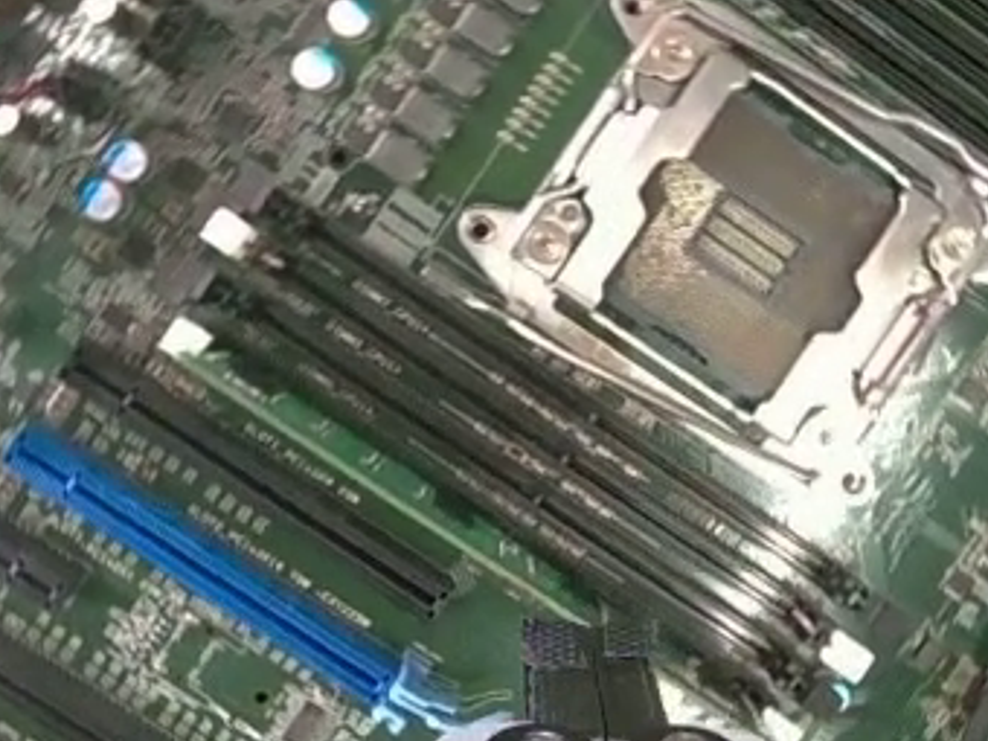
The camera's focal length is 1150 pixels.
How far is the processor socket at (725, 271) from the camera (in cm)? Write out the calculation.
Real span ≈ 7.5 cm
Endpoints: (654, 400), (833, 80)
Span in pixels = √((833 - 654)² + (400 - 80)²) = 367 px
Depth = focal length · real span / span in pixels = 1150 · 7.5 / 367 = 23.5 cm
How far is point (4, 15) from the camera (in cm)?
22.1
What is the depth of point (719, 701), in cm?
23.7
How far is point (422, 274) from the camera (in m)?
0.233
